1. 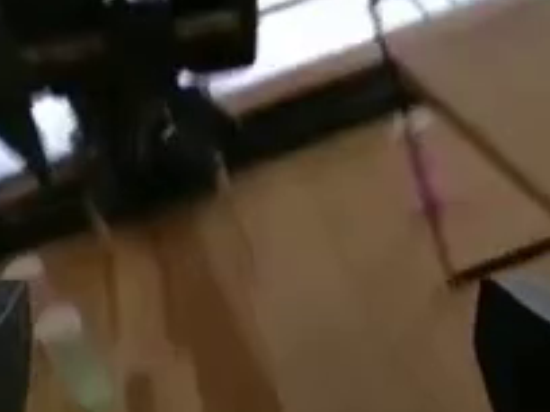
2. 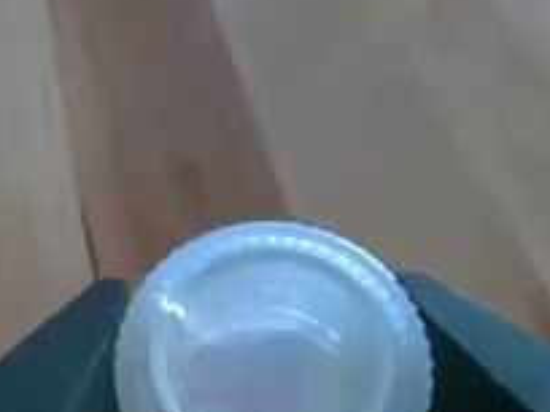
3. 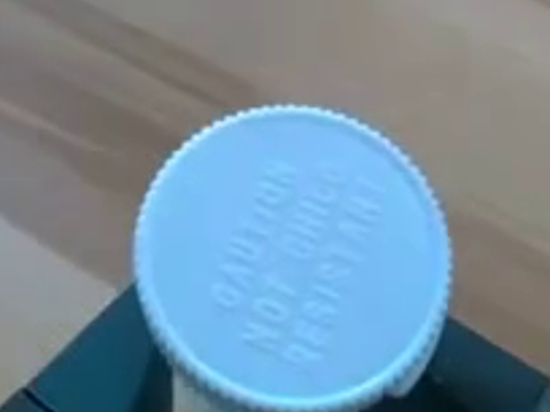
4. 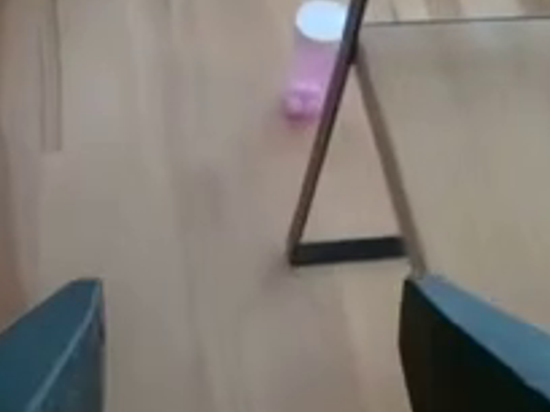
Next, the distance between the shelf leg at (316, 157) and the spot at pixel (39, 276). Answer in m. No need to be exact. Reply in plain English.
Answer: The 3D distance between the shelf leg at (316, 157) and the spot at pixel (39, 276) comes to 0.14 m.
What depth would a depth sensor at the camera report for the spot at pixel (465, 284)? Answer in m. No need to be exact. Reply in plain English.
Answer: From where the picture was taken, the spot at pixel (465, 284) is about 0.24 m away.
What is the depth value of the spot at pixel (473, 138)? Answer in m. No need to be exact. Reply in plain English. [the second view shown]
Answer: The spot at pixel (473, 138) appears at a camera distance of 0.20 m.
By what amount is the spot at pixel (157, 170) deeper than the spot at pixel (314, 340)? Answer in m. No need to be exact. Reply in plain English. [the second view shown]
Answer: The spot at pixel (157, 170) sits deeper in the scene than the spot at pixel (314, 340), by 0.10 m.
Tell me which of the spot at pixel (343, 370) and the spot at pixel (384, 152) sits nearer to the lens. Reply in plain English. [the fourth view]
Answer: Of the spot at pixel (343, 370) and the spot at pixel (384, 152), nearest the camera position is the spot at pixel (384, 152).
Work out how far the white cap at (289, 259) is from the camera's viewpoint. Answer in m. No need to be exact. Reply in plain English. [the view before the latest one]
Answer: Seen from the camera, the white cap at (289, 259) lies at a depth of 0.07 m.
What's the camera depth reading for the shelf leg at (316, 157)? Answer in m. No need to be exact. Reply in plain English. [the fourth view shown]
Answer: Along the camera's viewing axis, the shelf leg at (316, 157) is 0.35 m out.
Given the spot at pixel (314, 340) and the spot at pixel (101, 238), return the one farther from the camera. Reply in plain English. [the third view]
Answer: Between the spot at pixel (314, 340) and the spot at pixel (101, 238), the one lying at greater depth is the spot at pixel (101, 238).
